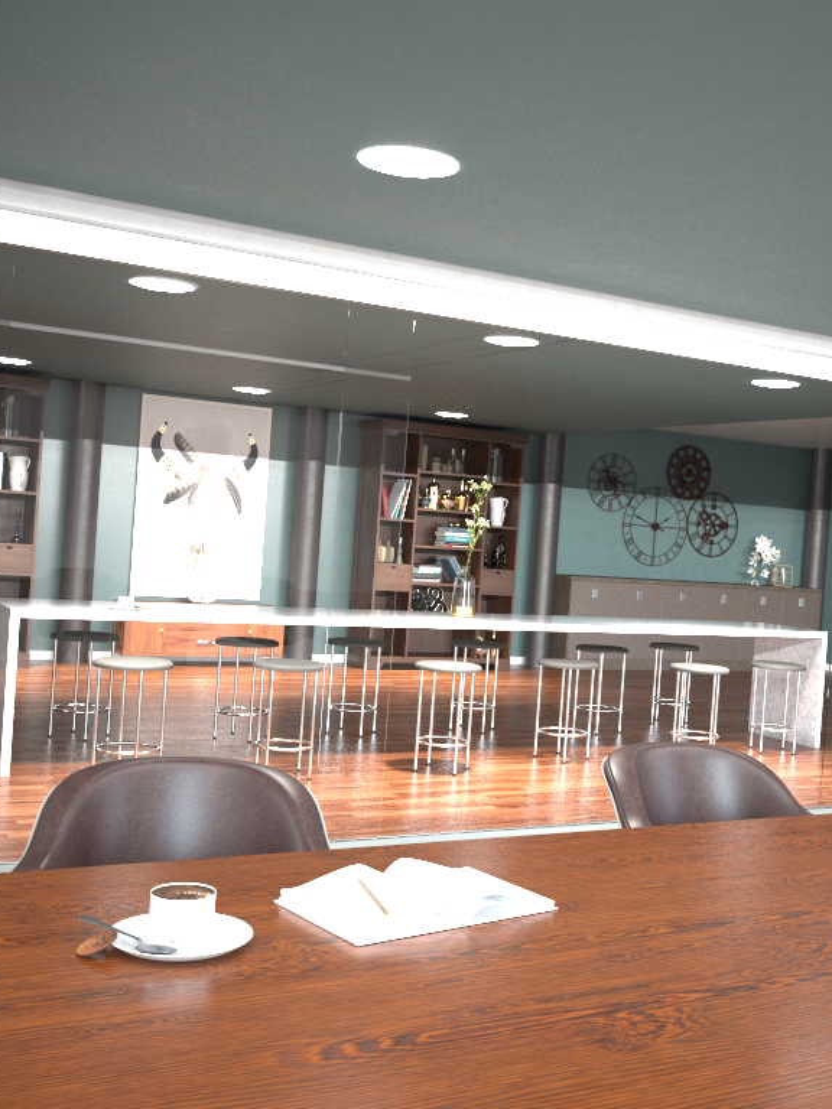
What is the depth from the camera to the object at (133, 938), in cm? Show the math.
Edges: (79, 947), (175, 948)
True size across the view ~ 9.8 cm
Size in pixels = sqrt((175 - 79)**2 + (948 - 947)**2) = 96 px
Focal length ~ 1280 px
Depth = focal length * true size / size in pixels = 1280 * 9.8 / 96 = 130.7 cm
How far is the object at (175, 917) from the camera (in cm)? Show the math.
Edges: (114, 926), (251, 927)
True size across the view ~ 14.2 cm
Size in pixels = sqrt((251 - 114)**2 + (927 - 926)**2) = 137 px
Depth = focal length * true size / size in pixels = 1280 * 14.2 / 137 = 132.7 cm
